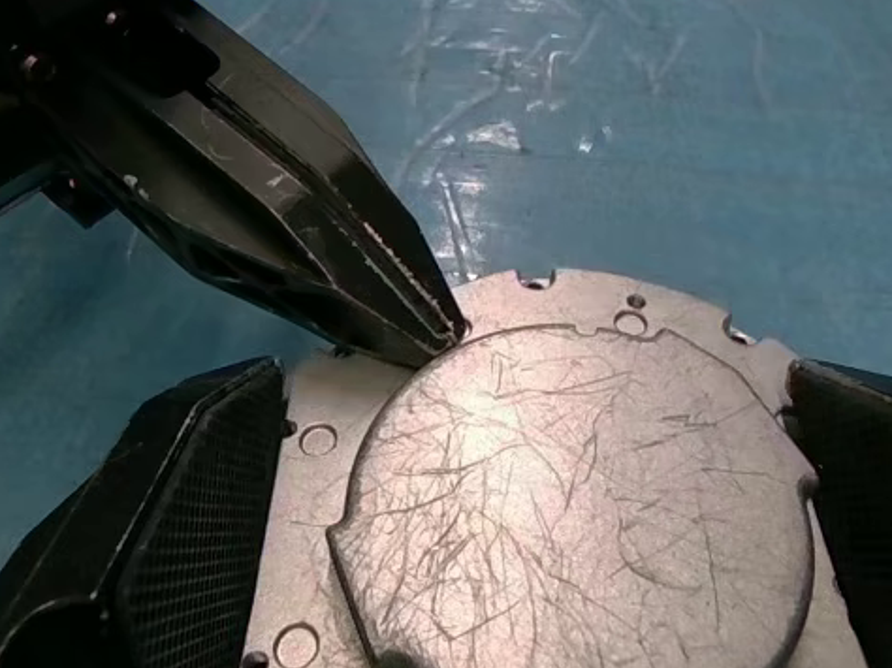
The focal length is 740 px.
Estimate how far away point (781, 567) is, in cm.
7.5
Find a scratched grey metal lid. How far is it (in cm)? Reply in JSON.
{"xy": [571, 540], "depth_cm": 7.5}
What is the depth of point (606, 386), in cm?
9.0
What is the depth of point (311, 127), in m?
0.104
